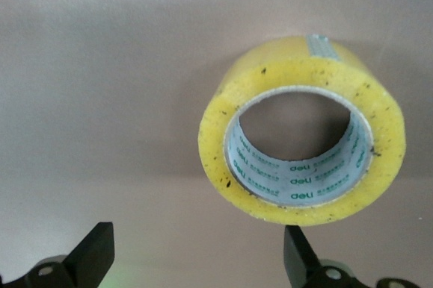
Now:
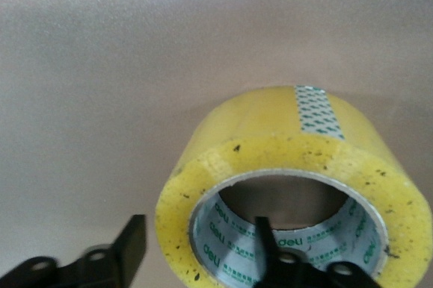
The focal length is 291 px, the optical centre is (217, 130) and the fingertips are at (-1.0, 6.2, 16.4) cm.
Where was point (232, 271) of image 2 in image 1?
[254, 183]
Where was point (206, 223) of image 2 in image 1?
[234, 146]
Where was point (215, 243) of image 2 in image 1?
[241, 162]
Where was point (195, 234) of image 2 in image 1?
[228, 148]
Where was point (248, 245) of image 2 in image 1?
[266, 169]
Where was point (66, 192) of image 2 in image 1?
[114, 135]
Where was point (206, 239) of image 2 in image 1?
[235, 157]
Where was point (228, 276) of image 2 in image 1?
[252, 186]
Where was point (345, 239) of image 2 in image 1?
[343, 158]
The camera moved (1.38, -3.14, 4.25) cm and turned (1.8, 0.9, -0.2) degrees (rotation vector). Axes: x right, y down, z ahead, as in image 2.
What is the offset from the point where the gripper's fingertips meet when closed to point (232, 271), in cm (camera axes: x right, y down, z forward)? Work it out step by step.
In image 1: (254, 183)
Lens distortion: small
Corrected for the turn = (254, 183) rotated by (-1.8, -0.9, 0.2) degrees = (249, 193)
Disparity in y = 193 - 271 = -78 px
Pixels from centre = 193 - 130 = 63 px
Depth = (focal length * move down - pixels from centre * move ahead) / disparity = (291 * (-3.14) - 63 * 4.25) / (-78) = (-913.74 - 267.75) / (-78) = -1181.49 / (-78) = 15.1 cm
Right of the camera = (x - centre x) * depth / focal length = (232 - 217) * 15.1 / 291 = 0.8 cm
Down from the camera = (y - centre y) * depth / focal length = (271 - 130) * 15.1 / 291 = 7.3 cm
Offset = (right, down, depth) - fingertips = (0.8, 7.3, 15.1) - (-1.0, 6.2, 16.4) = (1.8, 1.1, -1.3) cm
Between the fingers? maybe
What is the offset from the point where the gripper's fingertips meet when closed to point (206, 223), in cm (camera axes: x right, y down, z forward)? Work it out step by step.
In image 1: (234, 146)
Lens distortion: small
Corrected for the turn = (234, 146) rotated by (-1.8, -0.9, 0.2) degrees = (229, 155)
Disparity in y = 155 - 223 = -68 px
Pixels from centre = 155 - 130 = 25 px
Depth = (focal length * move down - pixels from centre * move ahead) / disparity = (291 * (-3.14) - 25 * 4.25) / (-68) = (-913.74 - 106.25) / (-68) = -1019.99 / (-68) = 15.0 cm
Right of the camera = (x - centre x) * depth / focal length = (206 - 217) * 15.0 / 291 = -0.6 cm
Down from the camera = (y - centre y) * depth / focal length = (223 - 130) * 15.0 / 291 = 4.8 cm
Offset = (right, down, depth) - fingertips = (-0.6, 4.8, 15.0) - (-1.0, 6.2, 16.4) = (0.4, -1.4, -1.4) cm
Between the fingers? maybe
